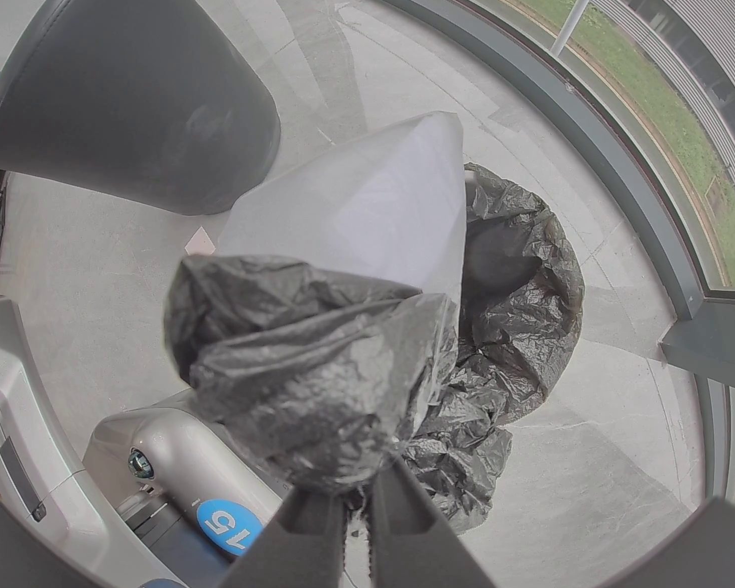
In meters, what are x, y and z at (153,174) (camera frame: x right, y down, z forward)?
(-0.293, -0.167, 0.274)

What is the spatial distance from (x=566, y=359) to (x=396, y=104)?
1.640ft

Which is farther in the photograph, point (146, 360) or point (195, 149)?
point (146, 360)

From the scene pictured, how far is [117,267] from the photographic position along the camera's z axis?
1.849ft

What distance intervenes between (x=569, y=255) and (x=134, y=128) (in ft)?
1.503

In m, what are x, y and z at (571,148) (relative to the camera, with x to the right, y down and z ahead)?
(0.397, -0.278, 0.391)

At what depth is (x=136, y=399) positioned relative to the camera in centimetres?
57.2

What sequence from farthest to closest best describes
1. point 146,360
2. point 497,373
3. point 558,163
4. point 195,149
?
point 146,360
point 558,163
point 195,149
point 497,373

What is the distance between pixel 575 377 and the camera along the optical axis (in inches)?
16.08

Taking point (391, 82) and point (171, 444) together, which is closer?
point (171, 444)

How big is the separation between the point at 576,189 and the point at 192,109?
2.064ft

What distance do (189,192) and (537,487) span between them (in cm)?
87.5

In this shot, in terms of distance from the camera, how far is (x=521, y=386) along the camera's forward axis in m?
0.197

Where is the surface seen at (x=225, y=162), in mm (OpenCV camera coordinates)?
(-224, -211, 355)

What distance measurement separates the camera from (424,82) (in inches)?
16.86

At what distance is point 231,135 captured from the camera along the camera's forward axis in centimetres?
32.9

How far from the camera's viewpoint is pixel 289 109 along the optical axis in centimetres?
46.9

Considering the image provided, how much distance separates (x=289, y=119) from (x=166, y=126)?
0.973ft

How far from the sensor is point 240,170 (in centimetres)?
39.7

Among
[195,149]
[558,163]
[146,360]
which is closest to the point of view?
[195,149]

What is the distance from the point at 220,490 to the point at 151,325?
1.657 feet

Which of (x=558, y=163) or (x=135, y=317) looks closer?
(x=558, y=163)

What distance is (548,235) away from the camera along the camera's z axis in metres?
0.189
